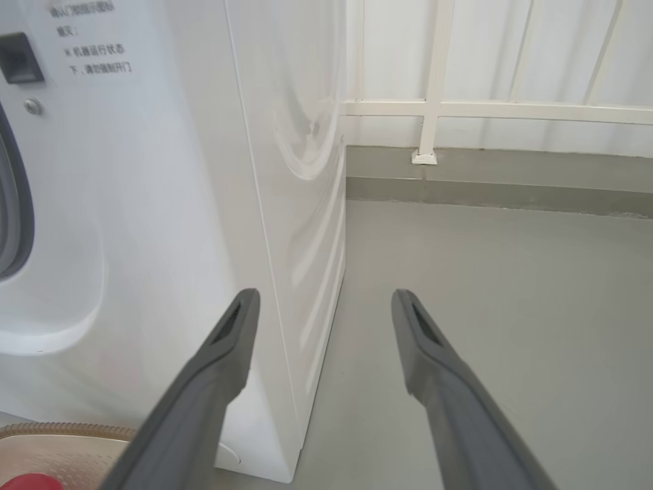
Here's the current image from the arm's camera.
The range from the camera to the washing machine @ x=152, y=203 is 17.4 centimetres.
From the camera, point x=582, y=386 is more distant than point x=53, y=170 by 33.4 centimetres.
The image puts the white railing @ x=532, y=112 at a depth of 100.8 centimetres.
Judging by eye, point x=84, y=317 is 28.1 centimetres from the camera.
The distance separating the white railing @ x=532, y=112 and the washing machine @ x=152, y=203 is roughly 113.9 centimetres.
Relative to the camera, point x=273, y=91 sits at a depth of 23.5 centimetres.
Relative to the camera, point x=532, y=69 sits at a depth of 104.6 centimetres.
